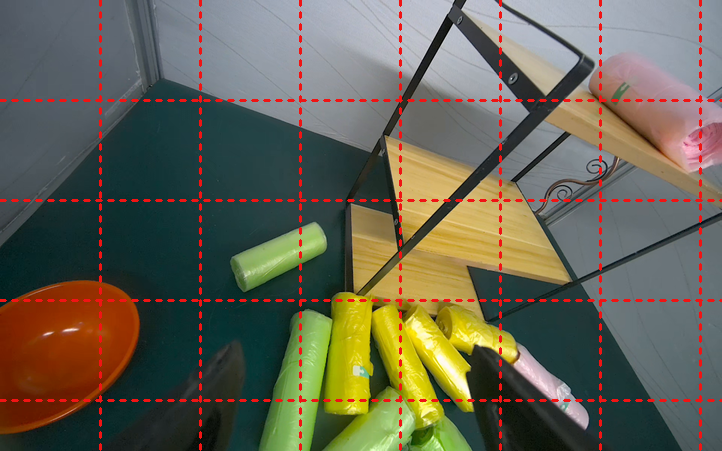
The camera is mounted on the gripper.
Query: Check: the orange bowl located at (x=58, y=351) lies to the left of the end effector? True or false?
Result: True.
